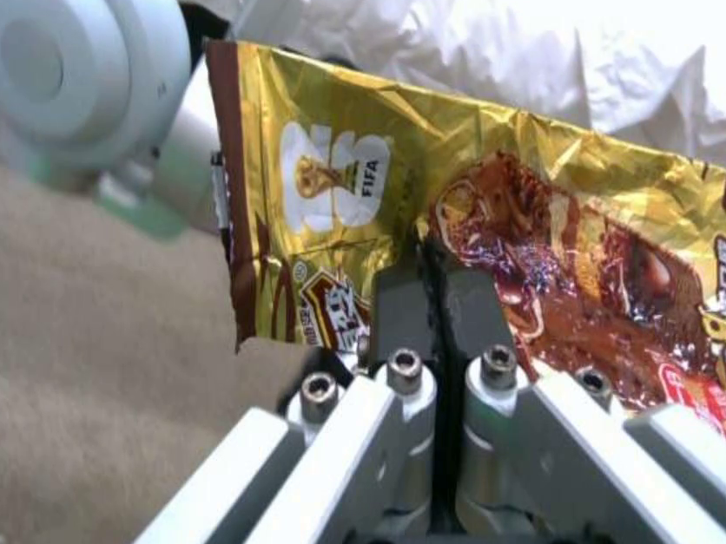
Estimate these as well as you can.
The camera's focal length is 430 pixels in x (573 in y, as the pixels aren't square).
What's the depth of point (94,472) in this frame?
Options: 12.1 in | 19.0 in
19.0 in
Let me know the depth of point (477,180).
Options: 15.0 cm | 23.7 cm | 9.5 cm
15.0 cm
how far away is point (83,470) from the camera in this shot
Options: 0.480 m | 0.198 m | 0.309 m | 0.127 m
0.480 m
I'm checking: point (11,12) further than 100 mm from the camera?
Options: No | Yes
Yes
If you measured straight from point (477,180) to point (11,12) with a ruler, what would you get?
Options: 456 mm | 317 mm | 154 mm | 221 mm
221 mm
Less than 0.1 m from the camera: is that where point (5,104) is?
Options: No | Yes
No
